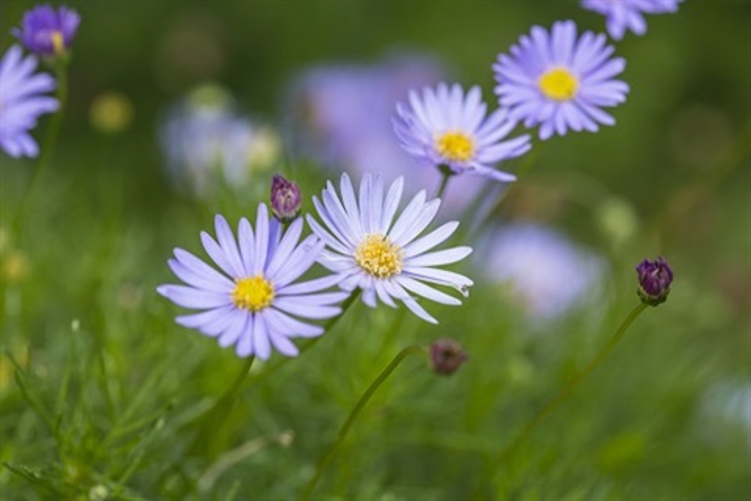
is the white daisy flower located at (387, 245) behind the thin flower stem located at (46, 149) depth-wise
(Y/N)

N

What is the depth value of the unopened purple bud located at (654, 281)? Tell me briefly.

I'd say 28.5 cm.

What is the distance between the thin flower stem located at (46, 149) and the unopened purple bud located at (654, 281), measured point to point? Tell me briefly.

12.1 cm

